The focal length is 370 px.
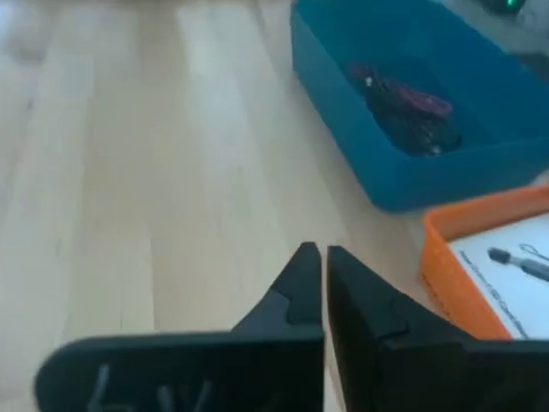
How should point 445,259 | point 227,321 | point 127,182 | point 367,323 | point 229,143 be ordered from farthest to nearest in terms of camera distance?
1. point 229,143
2. point 127,182
3. point 227,321
4. point 445,259
5. point 367,323

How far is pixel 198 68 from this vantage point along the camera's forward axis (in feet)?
1.355

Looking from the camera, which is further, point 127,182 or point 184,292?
point 127,182

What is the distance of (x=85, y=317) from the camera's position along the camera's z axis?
22.8 centimetres

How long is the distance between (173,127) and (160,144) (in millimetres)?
25

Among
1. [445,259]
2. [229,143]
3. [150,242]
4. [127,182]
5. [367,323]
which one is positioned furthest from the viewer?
[229,143]

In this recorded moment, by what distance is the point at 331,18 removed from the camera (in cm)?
41.1

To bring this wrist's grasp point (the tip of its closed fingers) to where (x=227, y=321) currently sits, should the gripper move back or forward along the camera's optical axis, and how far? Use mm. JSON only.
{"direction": "forward", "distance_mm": 122}

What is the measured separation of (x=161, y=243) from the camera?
10.41 inches

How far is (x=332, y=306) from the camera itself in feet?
0.298

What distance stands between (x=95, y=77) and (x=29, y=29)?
0.133 m

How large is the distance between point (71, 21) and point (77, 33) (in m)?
0.032

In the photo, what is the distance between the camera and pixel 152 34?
17.79 inches

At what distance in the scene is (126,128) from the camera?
13.39 inches

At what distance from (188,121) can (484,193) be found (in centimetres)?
27.4

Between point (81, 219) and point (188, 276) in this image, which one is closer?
point (188, 276)

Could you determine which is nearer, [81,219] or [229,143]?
[81,219]

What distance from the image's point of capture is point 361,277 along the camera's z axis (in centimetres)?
8.0

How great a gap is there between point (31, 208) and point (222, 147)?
0.493 feet

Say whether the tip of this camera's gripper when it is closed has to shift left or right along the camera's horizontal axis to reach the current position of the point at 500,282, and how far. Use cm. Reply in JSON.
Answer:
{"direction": "right", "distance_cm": 12.1}

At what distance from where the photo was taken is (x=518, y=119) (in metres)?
0.340

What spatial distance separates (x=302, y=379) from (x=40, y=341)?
233 millimetres

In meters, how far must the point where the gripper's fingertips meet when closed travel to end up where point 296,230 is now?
0.170

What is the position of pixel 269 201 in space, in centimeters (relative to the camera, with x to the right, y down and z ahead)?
(-0.4, -0.3, 29.5)

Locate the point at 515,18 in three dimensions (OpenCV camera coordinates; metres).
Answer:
(1.981, -1.540, 2.887)

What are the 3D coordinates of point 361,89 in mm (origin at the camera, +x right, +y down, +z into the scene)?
(94, -124, 389)

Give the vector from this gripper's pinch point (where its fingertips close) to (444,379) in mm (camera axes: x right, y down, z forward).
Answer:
(1, 1, -69)
